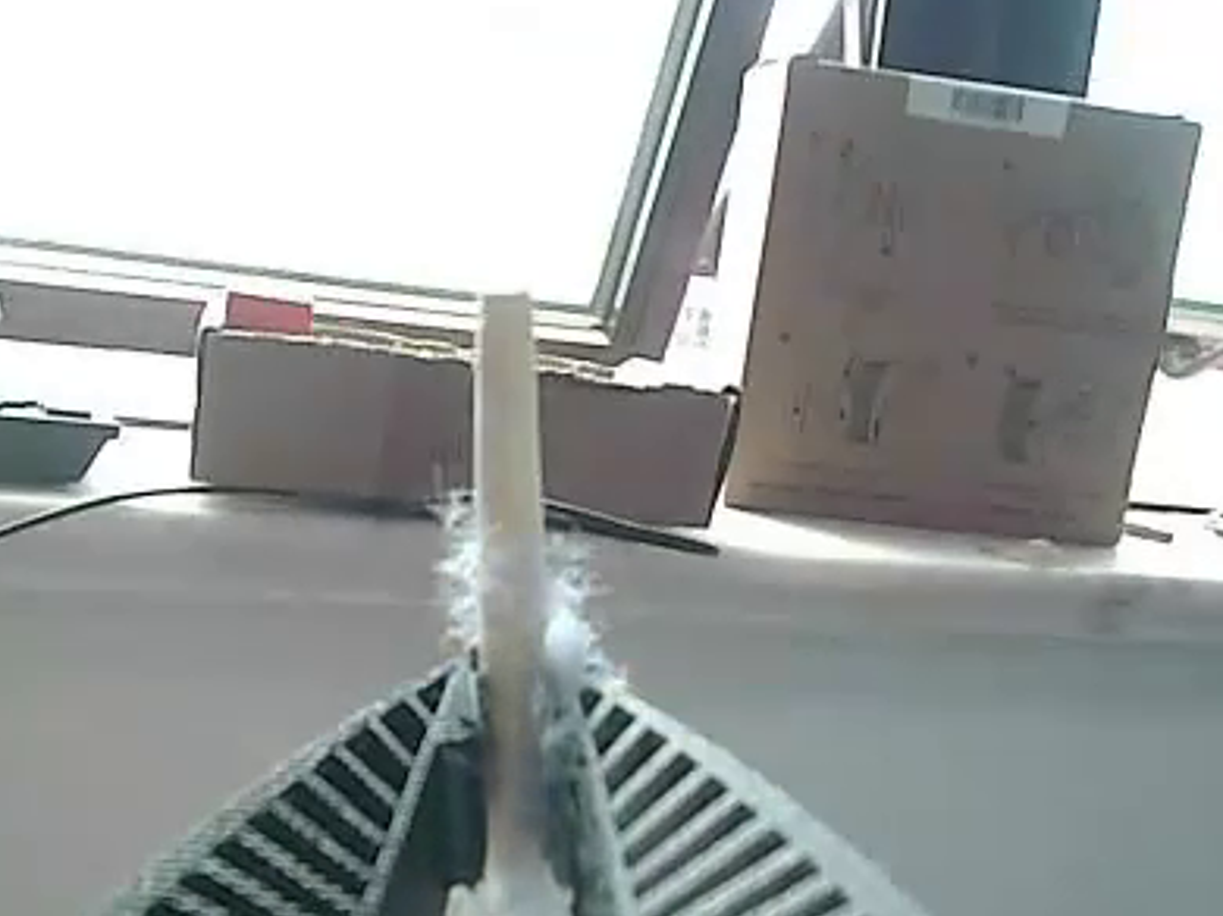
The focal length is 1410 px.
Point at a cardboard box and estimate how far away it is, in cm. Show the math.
Location: (954, 249)
Endpoints: (722, 274), (1159, 343)
Size in the image = √((1159 − 722)² + (343 − 274)²) = 442 px
Physical size ≈ 17.9 cm
Distance from the camera = focal length × physical size / size in the image = 1410 × 17.9 / 442 = 57.1 cm
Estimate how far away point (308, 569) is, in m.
0.455
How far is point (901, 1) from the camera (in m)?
0.644
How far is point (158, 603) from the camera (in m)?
0.452
